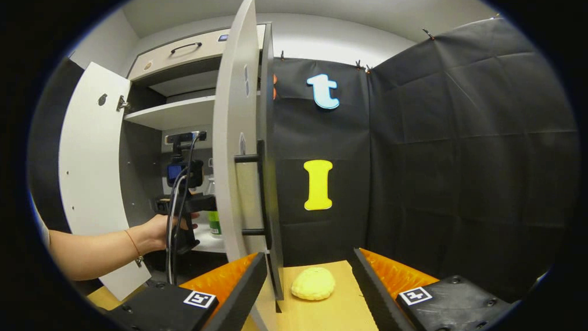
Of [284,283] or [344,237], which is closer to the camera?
[284,283]

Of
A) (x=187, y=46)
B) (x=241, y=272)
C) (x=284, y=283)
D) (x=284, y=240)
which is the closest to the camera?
(x=241, y=272)

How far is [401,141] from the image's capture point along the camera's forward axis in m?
0.863

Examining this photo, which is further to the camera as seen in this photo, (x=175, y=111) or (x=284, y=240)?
(x=284, y=240)

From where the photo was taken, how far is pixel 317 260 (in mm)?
1050

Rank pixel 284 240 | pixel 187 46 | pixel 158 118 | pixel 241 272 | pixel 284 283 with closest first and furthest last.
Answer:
pixel 241 272
pixel 187 46
pixel 158 118
pixel 284 283
pixel 284 240

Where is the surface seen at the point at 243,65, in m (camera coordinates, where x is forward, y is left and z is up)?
(0.232, 0.077, 0.167)

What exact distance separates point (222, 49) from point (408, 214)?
110.9 cm

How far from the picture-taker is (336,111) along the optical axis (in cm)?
109.3

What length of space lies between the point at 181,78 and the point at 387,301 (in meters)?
0.794

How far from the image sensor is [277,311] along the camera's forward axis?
468 mm

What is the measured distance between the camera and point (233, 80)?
18.5 centimetres

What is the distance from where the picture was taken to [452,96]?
533 mm

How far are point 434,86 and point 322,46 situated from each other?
100.1cm

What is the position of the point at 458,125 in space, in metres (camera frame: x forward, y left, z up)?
(0.527, -0.670, 0.193)

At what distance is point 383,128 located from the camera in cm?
99.5

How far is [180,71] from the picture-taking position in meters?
0.465

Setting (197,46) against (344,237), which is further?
(344,237)

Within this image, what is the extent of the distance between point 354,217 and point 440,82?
1004 mm

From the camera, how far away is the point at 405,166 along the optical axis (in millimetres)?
831

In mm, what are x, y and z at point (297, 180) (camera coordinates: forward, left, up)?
(1045, -21, -93)

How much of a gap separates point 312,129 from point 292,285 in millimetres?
908

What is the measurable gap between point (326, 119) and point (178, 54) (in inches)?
34.70
